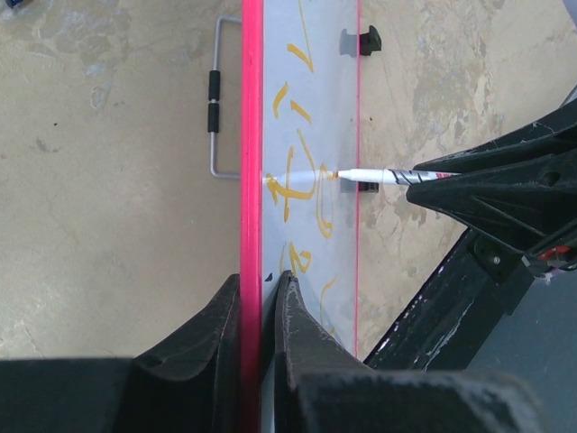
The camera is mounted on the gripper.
- Compute the depth of point <456, 101> in camera coordinates. Report lengths in cm.
- I'd say 47.4 centimeters.
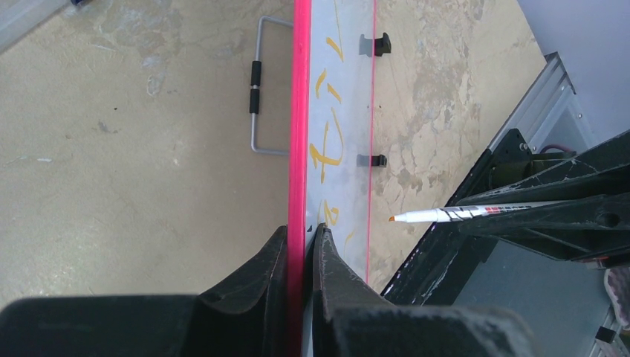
- Compute the depth of point <281, 326> in camera coordinates. Report lengths in cm.
- I'd say 10.7 centimeters.
